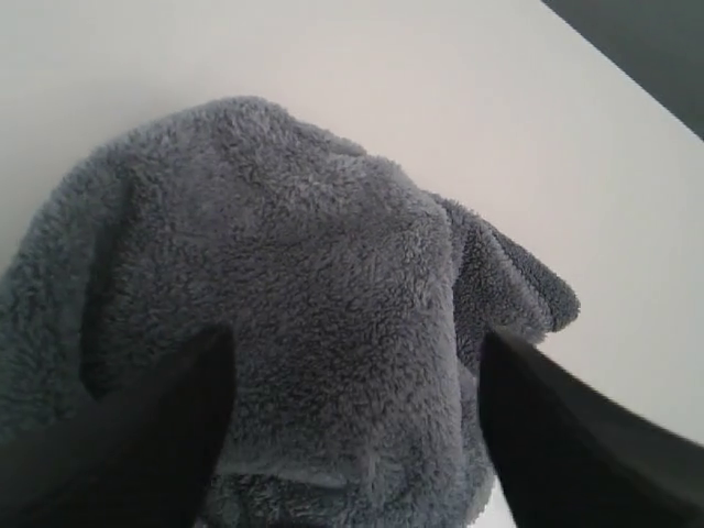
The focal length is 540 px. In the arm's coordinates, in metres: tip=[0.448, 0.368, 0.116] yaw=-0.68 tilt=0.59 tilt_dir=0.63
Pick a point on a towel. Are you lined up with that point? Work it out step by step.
Towel: pixel (358, 285)
Where the gripper would land: (334, 386)
Gap right in the image ~ 0.007 m
Gap up in the image ~ 0.028 m
Image right, in the arm's axes = (cos(yaw), sin(yaw)) = (cos(-0.68), sin(-0.68)) = (0.778, -0.629)
Image up, in the arm's axes = (-sin(yaw), cos(yaw)) = (0.629, 0.778)
Move = gap right * image right + gap up * image up = 0.007 * (0.778, -0.629) + 0.028 * (0.629, 0.778) = (0.023, 0.017) m
Goal = tip + move = (0.448, 0.368) + (0.023, 0.017) = (0.471, 0.385) m
Length of the move = sqrt(0.023**2 + 0.017**2) = 0.029 m
Lined up (within 0.02 m)? 0.029 >= 0.02, so no
